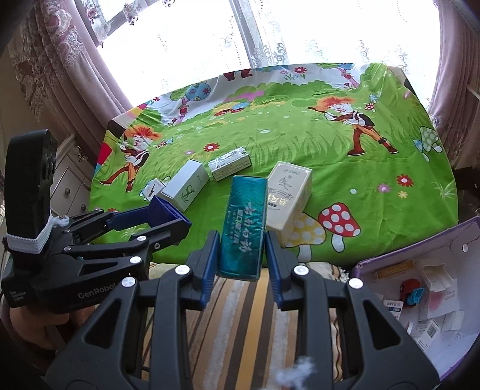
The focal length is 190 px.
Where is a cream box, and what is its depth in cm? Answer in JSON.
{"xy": [289, 180], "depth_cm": 22.7}
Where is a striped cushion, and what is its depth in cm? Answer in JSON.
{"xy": [240, 340], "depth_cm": 10.3}
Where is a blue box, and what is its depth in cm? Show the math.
Pixel: (244, 225)
Endpoints: (223, 226), (264, 230)
Size in pixels = sqrt((264 - 223)**2 + (230 - 226)**2) = 41 px
True size ~ 2.5 cm
Depth = focal length * true size / size in pixels = 190 * 2.5 / 41 = 11.6 cm
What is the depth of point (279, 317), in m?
0.12
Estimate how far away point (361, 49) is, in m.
0.46
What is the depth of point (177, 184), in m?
0.30
